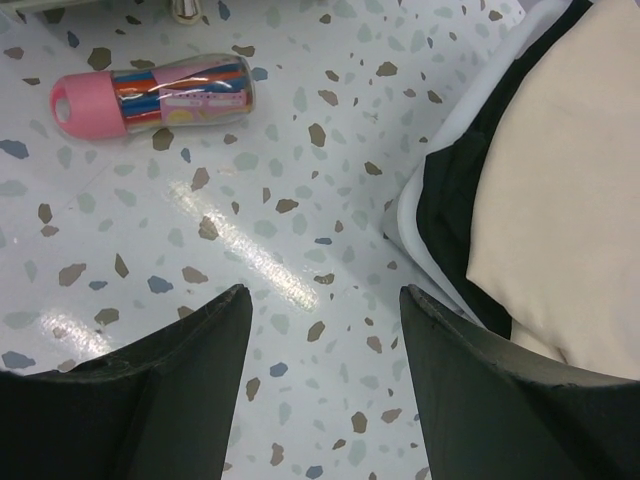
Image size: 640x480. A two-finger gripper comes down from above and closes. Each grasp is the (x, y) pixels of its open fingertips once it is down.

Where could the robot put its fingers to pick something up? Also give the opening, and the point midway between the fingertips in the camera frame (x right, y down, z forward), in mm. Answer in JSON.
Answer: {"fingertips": [[148, 63], [169, 145]], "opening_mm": 62, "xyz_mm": [-127, -106, 292]}

